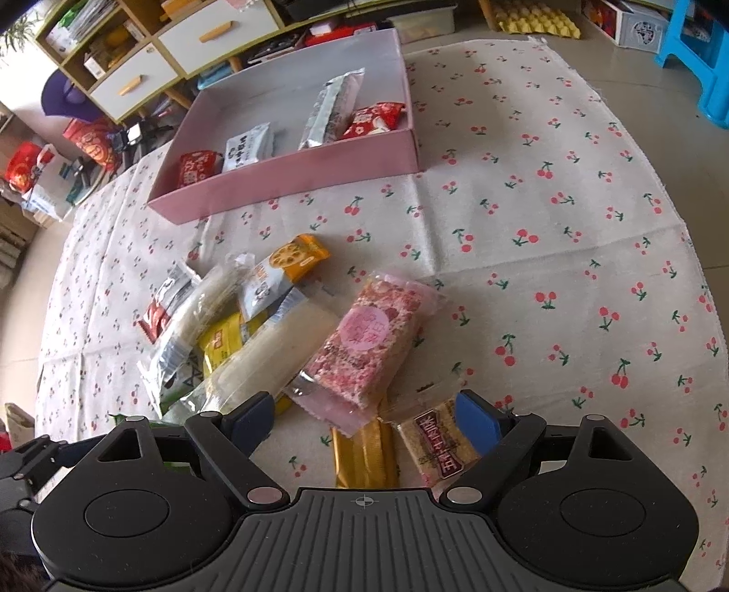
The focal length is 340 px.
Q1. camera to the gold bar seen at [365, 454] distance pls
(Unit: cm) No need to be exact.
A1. 18 centimeters.

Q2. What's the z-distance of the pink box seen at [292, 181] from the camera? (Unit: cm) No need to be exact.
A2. Roughly 26 centimeters from the viewpoint.

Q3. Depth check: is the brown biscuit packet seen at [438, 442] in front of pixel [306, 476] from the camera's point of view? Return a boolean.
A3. true

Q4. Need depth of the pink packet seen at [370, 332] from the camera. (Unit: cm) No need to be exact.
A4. Depth: 18 centimeters.

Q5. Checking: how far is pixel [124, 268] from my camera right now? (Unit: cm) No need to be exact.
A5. 31 centimeters, roughly.

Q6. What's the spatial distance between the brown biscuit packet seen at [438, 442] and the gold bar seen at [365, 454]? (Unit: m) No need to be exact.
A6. About 0.04 meters, straight-line.

